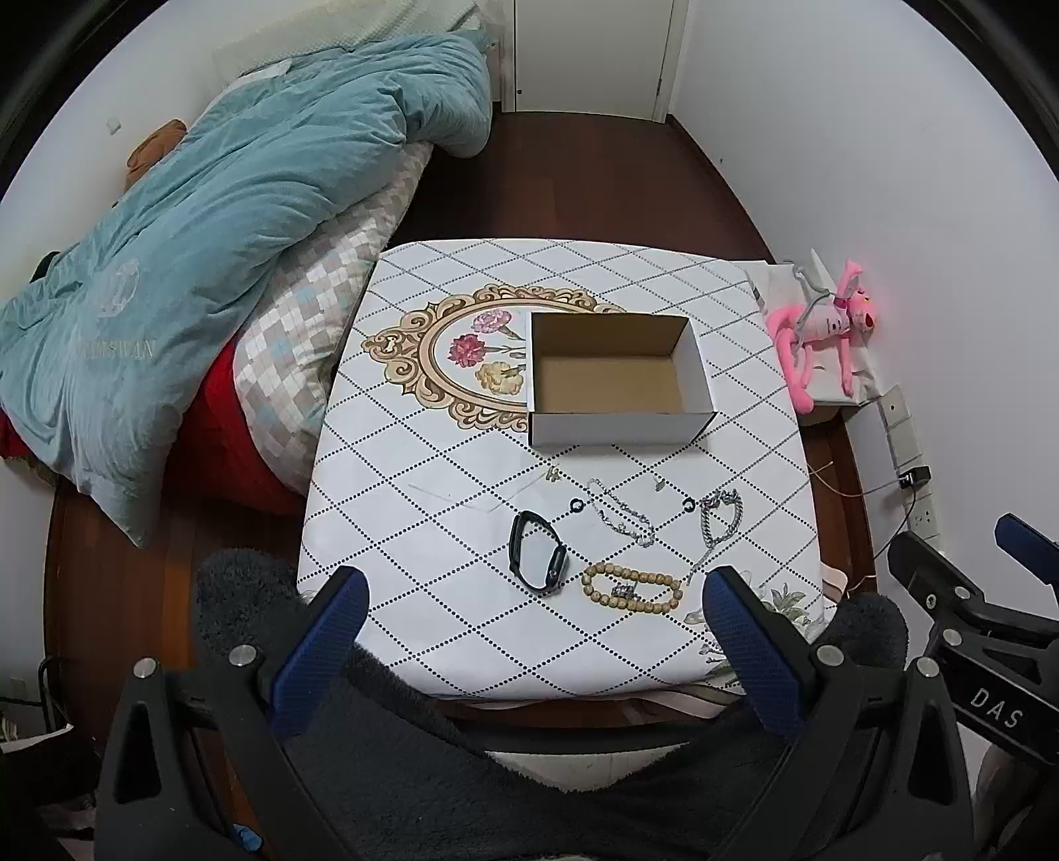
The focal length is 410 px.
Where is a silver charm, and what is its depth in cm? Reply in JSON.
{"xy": [645, 536], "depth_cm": 38.0}
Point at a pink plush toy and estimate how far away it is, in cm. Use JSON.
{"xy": [851, 312], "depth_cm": 68.9}
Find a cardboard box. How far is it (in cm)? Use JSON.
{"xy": [604, 378], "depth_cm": 44.8}
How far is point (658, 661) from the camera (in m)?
0.330
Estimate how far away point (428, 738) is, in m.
0.265
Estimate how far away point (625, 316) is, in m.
0.404
